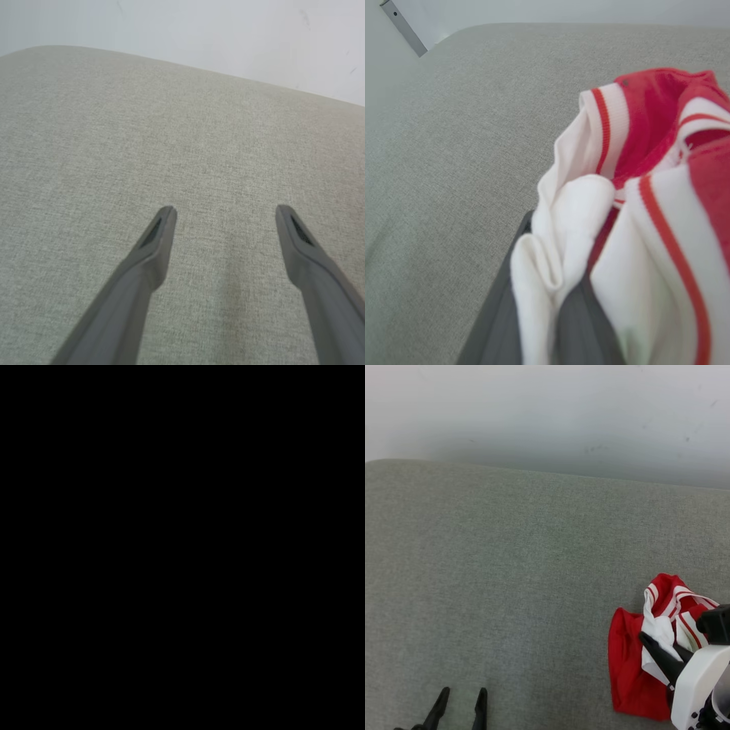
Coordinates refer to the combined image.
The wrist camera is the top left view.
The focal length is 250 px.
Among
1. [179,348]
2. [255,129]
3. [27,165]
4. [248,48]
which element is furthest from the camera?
[248,48]

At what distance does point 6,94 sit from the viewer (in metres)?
0.267

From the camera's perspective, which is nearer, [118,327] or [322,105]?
[118,327]

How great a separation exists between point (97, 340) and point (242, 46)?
25.90 inches

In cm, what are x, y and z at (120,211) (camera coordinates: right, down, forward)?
(-3.9, 1.9, 16.9)

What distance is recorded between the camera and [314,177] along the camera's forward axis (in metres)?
0.197

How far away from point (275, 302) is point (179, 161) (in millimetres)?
119

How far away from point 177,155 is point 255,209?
7.7 cm

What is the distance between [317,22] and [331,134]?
0.436 m

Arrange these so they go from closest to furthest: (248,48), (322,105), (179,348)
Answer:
(179,348)
(322,105)
(248,48)

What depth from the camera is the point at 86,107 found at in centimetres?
25.0

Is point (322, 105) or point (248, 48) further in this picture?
point (248, 48)

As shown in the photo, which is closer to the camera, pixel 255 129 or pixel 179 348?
pixel 179 348

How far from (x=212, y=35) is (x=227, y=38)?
0.118ft

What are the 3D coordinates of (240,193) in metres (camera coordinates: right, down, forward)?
(0.042, 0.008, 0.181)

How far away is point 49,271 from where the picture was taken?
0.479 ft

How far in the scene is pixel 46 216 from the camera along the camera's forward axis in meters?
0.166

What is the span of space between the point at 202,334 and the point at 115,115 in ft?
0.639

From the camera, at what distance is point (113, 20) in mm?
604

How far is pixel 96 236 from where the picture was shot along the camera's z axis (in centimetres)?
15.8

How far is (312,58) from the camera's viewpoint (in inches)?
22.27

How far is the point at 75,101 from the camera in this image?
257 millimetres

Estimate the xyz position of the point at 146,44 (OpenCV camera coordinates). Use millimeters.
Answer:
(-91, -345, 626)
